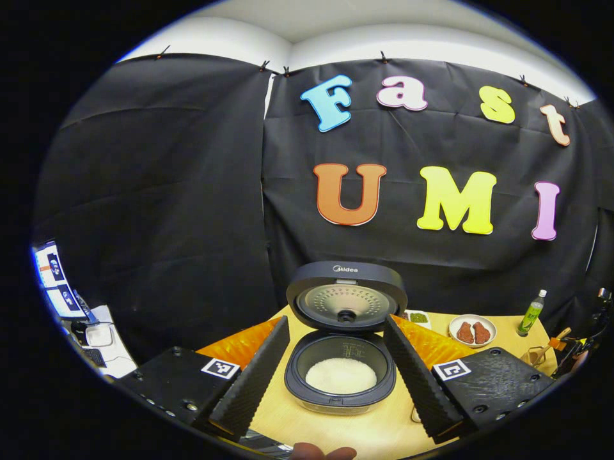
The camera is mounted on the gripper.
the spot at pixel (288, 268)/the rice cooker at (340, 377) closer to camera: the rice cooker at (340, 377)
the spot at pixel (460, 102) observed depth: 500 mm
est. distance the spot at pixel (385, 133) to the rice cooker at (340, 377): 948 mm
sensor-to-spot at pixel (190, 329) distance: 735 mm
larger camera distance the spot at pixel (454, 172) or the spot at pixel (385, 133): the spot at pixel (385, 133)
